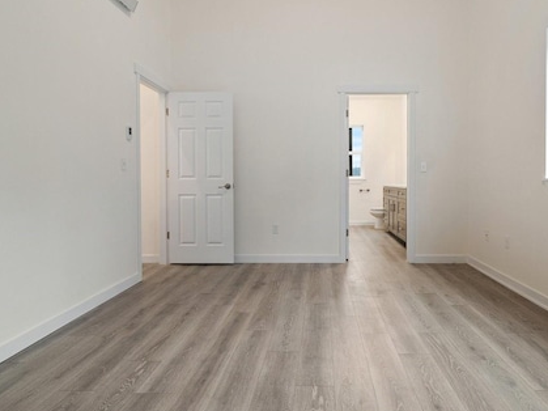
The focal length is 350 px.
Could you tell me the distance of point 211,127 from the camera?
4144 mm

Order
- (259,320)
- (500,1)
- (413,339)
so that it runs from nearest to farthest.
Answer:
(413,339), (259,320), (500,1)

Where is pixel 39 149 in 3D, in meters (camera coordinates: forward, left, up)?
(2.32, 1.42, 0.35)

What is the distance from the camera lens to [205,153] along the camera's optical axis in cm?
418

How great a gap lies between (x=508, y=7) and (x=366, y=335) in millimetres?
3179

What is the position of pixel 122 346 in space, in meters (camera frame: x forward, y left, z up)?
(2.20, 0.86, -0.81)

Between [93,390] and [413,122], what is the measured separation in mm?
3782

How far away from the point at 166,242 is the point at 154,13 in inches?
99.5

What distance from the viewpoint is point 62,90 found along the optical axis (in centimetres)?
250

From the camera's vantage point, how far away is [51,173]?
2.43 meters

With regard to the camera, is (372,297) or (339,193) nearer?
(372,297)

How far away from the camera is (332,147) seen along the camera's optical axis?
4.11 meters

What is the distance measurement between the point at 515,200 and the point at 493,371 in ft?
6.05

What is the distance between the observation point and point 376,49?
397cm

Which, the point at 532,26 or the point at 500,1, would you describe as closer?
the point at 532,26

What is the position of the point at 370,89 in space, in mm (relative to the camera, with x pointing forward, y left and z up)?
(3997, -1157, 1378)

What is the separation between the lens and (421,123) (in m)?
3.95

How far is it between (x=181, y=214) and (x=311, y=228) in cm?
154

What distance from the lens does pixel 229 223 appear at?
13.8 feet

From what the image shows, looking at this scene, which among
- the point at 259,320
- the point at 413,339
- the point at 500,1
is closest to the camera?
the point at 413,339

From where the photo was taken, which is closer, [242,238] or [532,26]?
[532,26]

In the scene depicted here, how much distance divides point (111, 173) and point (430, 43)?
12.0 ft

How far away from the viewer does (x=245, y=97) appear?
4.21 m
